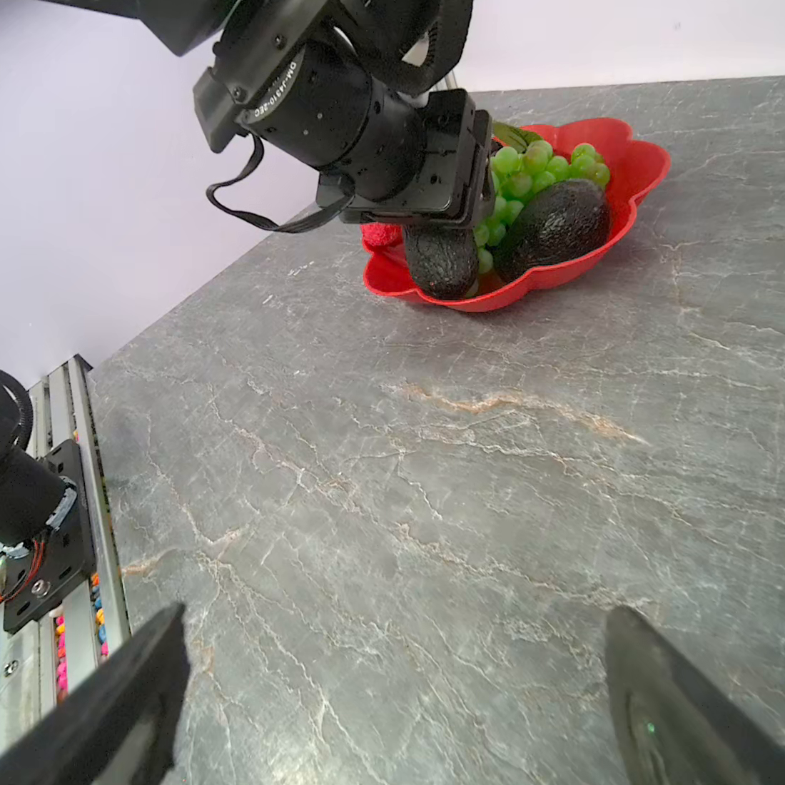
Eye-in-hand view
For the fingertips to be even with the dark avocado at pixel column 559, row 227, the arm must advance 28.4cm.
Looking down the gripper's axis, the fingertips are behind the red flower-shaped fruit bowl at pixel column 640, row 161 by 33.4cm.
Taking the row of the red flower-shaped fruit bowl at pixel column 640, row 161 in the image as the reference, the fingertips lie below it.
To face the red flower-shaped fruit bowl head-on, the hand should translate 19.6cm to the right and 5.1cm up.
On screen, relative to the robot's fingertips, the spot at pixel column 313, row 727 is lower.
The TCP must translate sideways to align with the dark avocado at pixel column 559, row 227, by 12.3cm to the right.
